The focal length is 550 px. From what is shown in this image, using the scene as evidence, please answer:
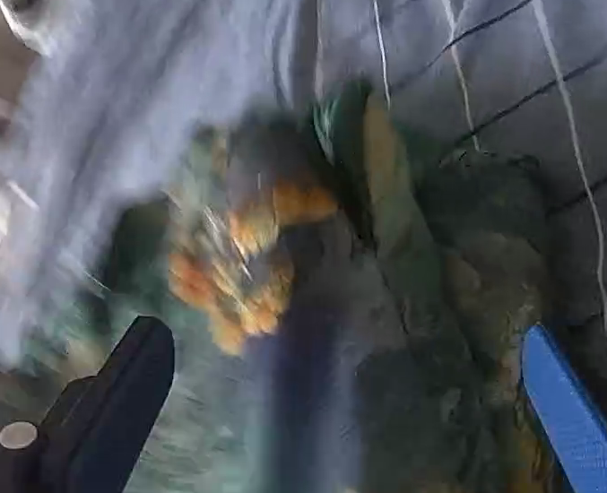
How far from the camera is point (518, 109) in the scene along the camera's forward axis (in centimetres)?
20.8

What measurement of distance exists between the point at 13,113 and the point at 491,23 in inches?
97.03

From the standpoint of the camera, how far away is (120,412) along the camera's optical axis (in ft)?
0.28

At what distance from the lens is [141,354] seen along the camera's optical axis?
9.8 centimetres

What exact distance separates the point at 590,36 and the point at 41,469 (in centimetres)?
21.9

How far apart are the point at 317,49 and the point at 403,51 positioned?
2.97 inches

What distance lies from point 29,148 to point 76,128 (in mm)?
305

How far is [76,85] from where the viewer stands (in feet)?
2.65

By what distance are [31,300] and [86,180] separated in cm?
16.3

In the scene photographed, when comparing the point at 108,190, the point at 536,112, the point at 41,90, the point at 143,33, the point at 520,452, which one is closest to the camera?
the point at 520,452

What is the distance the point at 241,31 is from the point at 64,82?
620 mm

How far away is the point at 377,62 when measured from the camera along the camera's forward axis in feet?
0.92

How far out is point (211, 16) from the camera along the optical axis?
0.49 m

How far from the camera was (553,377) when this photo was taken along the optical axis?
93 mm

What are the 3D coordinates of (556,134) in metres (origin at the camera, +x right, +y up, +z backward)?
(0.096, 0.041, -0.192)

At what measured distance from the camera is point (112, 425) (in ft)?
0.27

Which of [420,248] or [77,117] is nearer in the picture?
[420,248]

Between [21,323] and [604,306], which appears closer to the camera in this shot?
[604,306]

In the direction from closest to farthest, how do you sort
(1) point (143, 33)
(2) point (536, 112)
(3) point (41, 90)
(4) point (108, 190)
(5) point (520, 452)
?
(5) point (520, 452)
(2) point (536, 112)
(4) point (108, 190)
(1) point (143, 33)
(3) point (41, 90)

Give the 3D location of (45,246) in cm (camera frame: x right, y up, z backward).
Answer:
(-31.1, -0.8, -61.6)

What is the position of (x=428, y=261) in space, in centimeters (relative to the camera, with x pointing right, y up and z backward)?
(3.7, -0.5, -16.4)

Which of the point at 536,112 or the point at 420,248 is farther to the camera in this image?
the point at 536,112

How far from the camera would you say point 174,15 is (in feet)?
1.87
